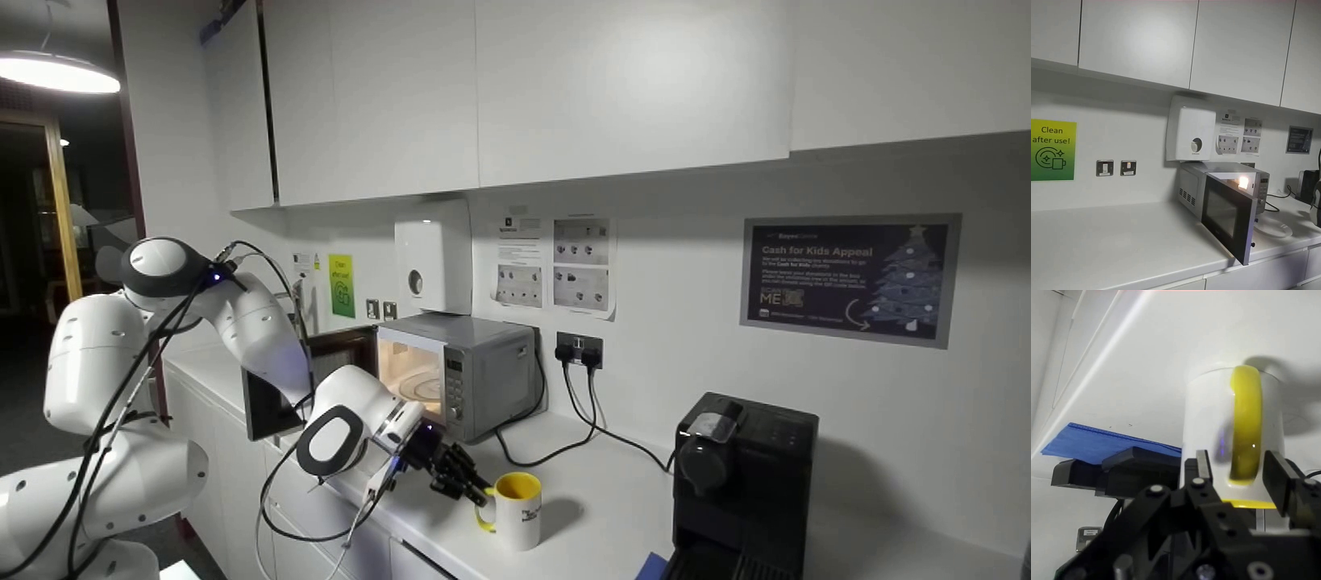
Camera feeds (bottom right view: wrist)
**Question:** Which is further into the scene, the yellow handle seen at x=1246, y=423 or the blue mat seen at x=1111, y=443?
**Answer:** Probably the blue mat.

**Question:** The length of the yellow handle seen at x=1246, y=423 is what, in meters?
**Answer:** It measures roughly 0.076 meters.

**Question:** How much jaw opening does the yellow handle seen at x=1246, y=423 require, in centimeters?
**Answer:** Probably around 1.7 centimeters.

